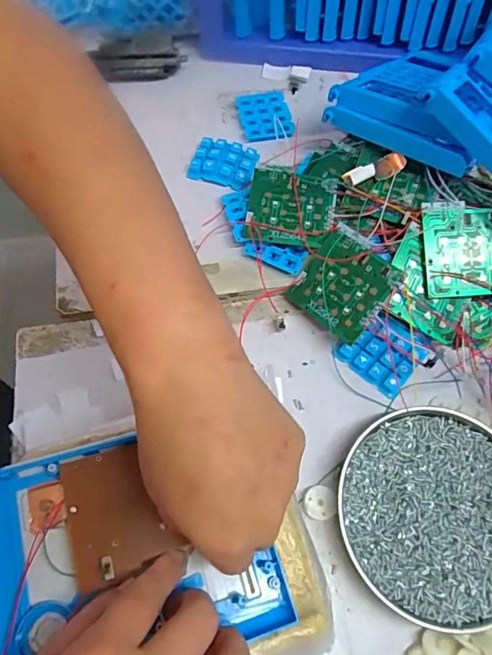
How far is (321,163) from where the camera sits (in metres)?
0.41

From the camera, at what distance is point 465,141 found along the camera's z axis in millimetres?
356

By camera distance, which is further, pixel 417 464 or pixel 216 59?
pixel 216 59

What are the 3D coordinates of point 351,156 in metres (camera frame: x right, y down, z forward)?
(0.093, -0.150, 0.412)

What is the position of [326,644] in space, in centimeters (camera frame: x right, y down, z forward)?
(4.8, 19.0, 28.0)

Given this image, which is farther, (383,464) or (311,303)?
(311,303)

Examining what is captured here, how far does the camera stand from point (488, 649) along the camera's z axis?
0.29 m

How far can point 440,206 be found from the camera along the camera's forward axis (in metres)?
0.37

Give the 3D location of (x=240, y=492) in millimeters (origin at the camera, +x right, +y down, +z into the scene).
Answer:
(-2, 76, 216)

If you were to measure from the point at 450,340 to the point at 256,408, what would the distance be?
0.689 feet

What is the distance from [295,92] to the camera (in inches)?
19.56

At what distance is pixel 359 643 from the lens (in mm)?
301

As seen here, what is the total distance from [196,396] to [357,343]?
19.6 cm

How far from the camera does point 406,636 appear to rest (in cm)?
30.2

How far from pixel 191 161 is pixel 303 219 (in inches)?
4.87

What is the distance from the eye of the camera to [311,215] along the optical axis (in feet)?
1.30

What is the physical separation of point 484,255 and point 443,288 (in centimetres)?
4.2

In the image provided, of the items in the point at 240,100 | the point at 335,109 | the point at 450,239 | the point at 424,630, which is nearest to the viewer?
the point at 424,630

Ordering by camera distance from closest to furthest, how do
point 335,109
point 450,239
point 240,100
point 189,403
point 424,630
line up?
point 189,403, point 424,630, point 450,239, point 335,109, point 240,100

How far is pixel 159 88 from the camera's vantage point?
1.583 feet

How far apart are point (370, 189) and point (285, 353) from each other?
15.7 centimetres

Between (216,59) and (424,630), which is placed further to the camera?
(216,59)

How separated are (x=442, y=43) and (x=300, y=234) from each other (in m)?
0.29
